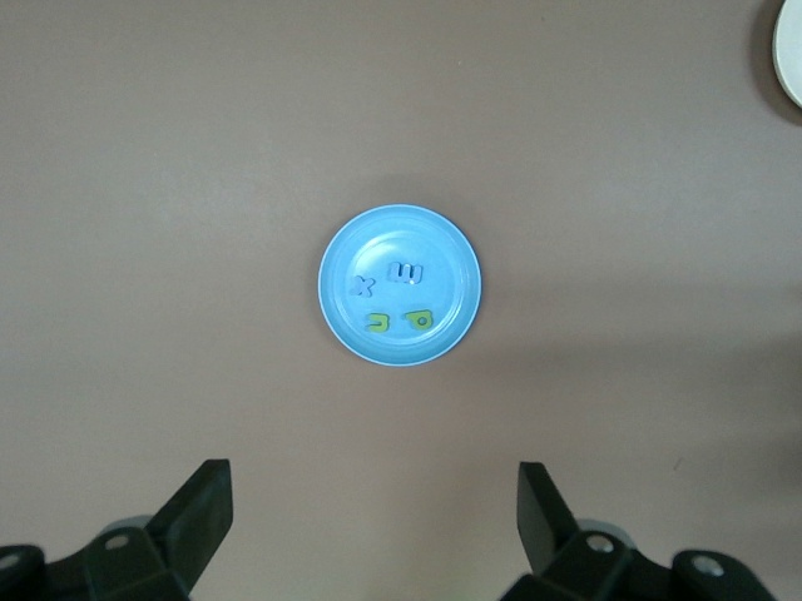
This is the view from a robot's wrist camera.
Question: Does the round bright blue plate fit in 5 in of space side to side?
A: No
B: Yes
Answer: A: No

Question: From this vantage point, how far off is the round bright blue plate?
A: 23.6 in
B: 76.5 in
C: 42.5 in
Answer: A: 23.6 in

